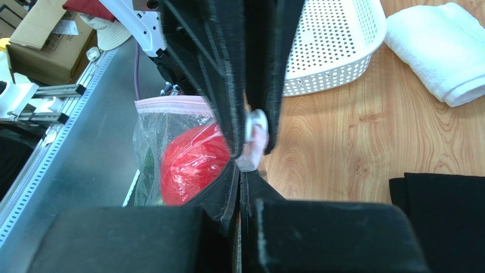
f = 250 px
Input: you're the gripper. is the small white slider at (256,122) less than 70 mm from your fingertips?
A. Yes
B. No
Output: A.
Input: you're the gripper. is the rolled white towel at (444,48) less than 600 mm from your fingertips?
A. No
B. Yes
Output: B.
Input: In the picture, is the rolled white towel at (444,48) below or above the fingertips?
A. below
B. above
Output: B.
